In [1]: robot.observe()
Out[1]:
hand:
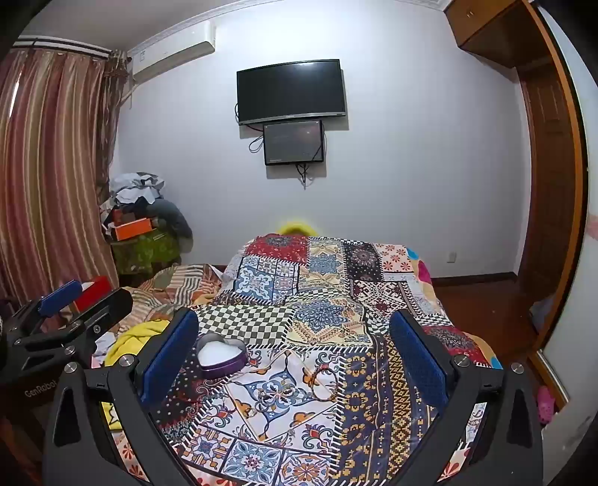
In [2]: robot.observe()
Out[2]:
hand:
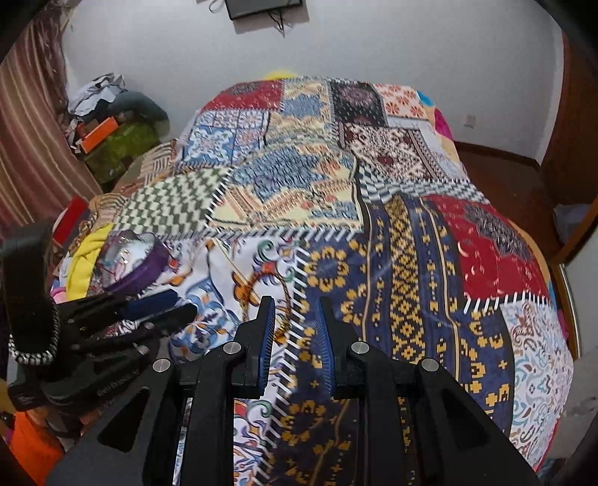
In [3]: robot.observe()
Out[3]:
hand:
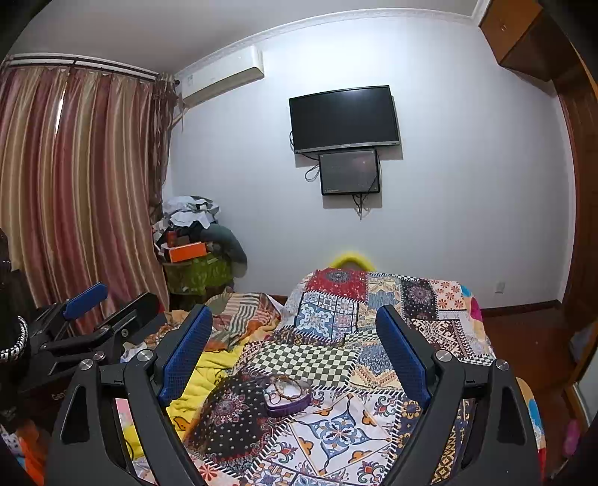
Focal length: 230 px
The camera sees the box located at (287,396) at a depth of 38.6 centimeters.
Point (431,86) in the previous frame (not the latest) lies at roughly 95.8 centimeters from the camera.
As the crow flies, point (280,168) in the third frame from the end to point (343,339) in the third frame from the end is 134.3 centimeters.
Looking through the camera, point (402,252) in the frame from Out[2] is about 19.8 centimeters away.
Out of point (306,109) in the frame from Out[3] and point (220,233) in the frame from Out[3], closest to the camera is point (306,109) in the frame from Out[3].
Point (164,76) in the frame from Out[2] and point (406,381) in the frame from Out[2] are 177.0 centimeters apart.
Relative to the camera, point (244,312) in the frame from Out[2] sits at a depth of 21.6 centimeters.
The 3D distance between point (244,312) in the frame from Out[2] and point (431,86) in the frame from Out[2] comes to 156.2 centimeters.
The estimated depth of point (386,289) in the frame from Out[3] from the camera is 85.6 centimeters.
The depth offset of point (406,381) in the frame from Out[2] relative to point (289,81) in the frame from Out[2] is -53.6 centimeters.
